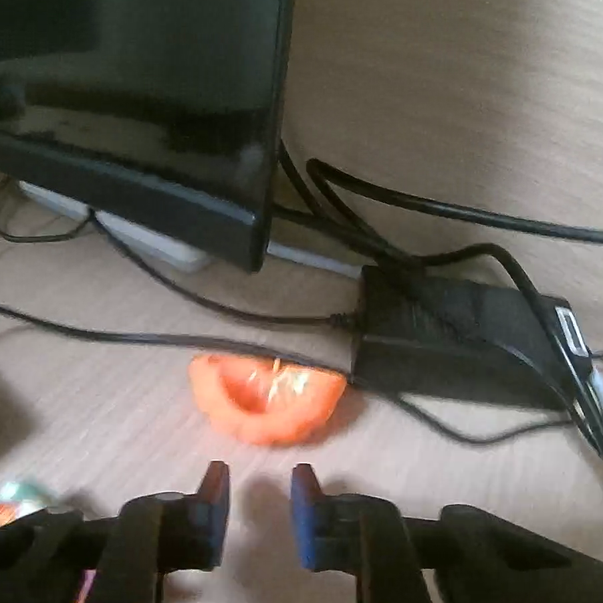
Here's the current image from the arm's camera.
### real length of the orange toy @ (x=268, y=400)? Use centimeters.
I'd put the orange toy @ (x=268, y=400) at 5.6 centimeters.

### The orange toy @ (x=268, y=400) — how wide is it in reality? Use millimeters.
It measures about 35 millimeters.

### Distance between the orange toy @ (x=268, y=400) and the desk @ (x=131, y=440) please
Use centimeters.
Around 5.9 centimeters, point to point.

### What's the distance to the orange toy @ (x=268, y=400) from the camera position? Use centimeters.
The orange toy @ (x=268, y=400) sits about 19.4 centimeters away.

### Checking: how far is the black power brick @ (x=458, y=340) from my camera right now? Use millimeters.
Around 197 millimeters.

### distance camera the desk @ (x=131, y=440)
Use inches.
The depth is 7.8 inches.

